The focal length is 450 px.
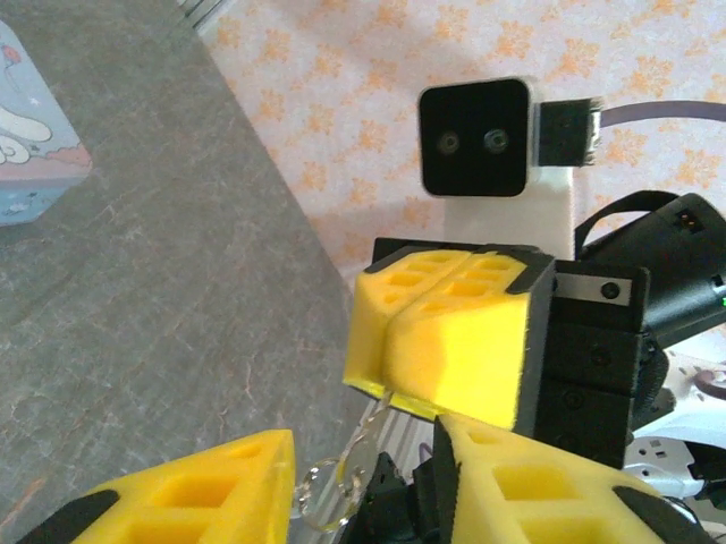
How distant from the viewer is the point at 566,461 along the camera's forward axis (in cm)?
7.0

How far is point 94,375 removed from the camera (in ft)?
1.090

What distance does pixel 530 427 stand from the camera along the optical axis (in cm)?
12.6

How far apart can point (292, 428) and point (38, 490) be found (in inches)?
9.90

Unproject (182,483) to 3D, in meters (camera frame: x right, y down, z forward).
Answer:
(-0.028, 0.034, 0.072)

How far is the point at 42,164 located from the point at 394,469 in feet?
1.718

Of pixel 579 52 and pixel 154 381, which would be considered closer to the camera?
pixel 154 381

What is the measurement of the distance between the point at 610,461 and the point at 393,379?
9.0 cm

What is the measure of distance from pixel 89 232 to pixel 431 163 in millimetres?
338

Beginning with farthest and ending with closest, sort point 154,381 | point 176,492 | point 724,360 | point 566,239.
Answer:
point 724,360 > point 154,381 > point 566,239 > point 176,492

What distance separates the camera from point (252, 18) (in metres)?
0.745

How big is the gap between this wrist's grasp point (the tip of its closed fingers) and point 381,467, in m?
0.540

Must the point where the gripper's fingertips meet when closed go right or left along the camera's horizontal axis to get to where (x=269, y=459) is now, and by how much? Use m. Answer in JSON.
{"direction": "left", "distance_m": 0.017}

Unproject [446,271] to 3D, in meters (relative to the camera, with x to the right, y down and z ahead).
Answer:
(0.026, 0.000, 0.131)

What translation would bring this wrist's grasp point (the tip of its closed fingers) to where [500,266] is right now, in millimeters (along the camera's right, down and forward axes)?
(42, -37, 42)

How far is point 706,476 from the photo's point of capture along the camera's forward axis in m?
0.387

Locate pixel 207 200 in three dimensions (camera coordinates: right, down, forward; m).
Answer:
(-0.185, -0.090, 0.548)

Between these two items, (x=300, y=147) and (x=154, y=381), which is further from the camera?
(x=300, y=147)

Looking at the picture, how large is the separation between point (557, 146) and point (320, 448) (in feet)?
1.469

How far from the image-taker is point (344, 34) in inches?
27.76

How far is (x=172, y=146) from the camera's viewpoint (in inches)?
21.23

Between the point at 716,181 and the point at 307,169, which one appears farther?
the point at 307,169

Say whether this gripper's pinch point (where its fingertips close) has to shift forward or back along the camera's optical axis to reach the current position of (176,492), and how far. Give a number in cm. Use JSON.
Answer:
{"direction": "back", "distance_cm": 2.2}

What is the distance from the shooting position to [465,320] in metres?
0.102

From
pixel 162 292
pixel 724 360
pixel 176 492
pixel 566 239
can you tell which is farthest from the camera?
pixel 724 360

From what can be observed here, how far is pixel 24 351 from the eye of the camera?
0.300 m

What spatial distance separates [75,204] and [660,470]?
57.4 cm
